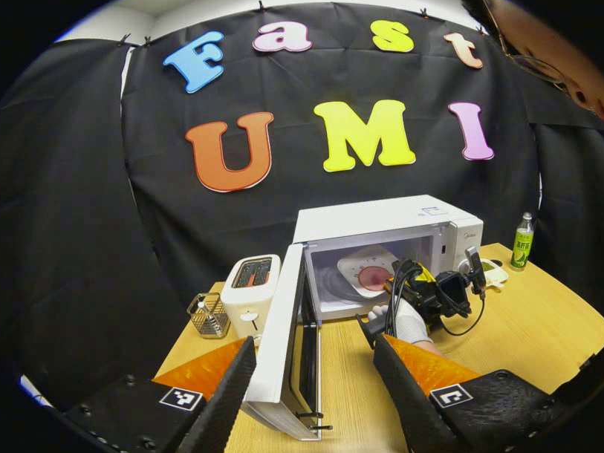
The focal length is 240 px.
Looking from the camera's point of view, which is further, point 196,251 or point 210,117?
point 196,251

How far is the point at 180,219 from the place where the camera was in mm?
798

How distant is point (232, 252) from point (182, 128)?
1.850 feet

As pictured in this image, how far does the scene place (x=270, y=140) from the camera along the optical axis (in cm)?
78.4

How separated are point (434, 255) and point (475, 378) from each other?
45.7 centimetres

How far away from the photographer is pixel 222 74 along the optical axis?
70.1 centimetres

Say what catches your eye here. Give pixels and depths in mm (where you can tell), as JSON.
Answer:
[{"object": "white two-slot toaster", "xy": [249, 288], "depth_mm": 466}, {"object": "small wire basket", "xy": [208, 315]}, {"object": "light wooden table", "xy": [515, 326]}, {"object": "green bottle", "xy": [521, 240], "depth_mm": 492}, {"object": "white microwave oven", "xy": [385, 225], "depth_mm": 469}]

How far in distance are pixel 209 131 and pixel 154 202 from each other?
36.0 centimetres

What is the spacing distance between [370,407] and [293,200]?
28.72 inches

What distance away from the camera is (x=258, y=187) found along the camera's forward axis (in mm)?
813

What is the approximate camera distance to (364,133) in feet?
2.585

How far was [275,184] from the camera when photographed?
0.817 meters

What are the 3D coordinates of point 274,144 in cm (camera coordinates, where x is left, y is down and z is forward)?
(10.0, -32.9, 78.9)

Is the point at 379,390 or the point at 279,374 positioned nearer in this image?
the point at 279,374

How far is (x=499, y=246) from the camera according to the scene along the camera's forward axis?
2.376ft

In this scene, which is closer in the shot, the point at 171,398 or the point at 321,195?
the point at 171,398

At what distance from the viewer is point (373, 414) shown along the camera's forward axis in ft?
0.851

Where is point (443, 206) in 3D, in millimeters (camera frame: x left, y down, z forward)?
(-369, -65, 544)
